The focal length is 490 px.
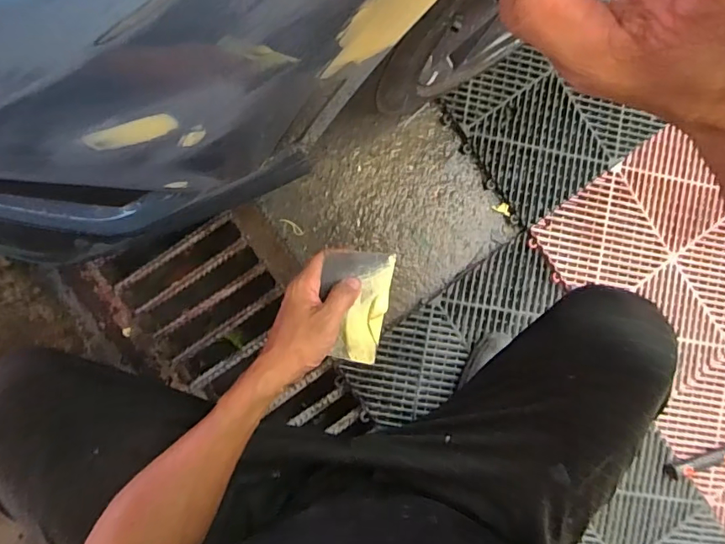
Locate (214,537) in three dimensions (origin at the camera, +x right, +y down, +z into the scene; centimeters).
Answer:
(-14.8, 26.5, 49.1)

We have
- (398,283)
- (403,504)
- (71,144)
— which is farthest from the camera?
(398,283)

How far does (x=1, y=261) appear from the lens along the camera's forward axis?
2.472 feet

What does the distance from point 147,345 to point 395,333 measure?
1.329 ft

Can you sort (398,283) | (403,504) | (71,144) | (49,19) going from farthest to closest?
(398,283)
(403,504)
(71,144)
(49,19)

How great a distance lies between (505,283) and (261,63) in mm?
679

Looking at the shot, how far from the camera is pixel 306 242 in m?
0.818

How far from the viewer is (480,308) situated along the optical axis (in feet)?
2.776

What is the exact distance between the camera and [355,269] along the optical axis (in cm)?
52.2

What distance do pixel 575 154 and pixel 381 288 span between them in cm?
51.4

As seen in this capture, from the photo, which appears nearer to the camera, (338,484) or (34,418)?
(34,418)

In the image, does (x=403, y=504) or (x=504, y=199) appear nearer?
(x=403, y=504)

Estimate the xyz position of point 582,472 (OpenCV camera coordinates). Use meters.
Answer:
(0.198, 0.181, 0.444)

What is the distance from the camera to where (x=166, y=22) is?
0.633 ft

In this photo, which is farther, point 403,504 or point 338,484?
point 338,484

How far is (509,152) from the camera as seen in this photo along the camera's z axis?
2.764 ft

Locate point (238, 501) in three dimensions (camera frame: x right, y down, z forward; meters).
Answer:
(-0.130, 0.241, 0.518)

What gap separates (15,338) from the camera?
0.763m

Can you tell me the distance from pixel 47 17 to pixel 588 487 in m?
0.508

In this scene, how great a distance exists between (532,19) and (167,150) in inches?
9.14

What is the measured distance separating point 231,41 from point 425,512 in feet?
1.361

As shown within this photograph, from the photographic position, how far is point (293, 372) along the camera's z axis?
465mm

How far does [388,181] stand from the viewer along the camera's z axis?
83.0 cm
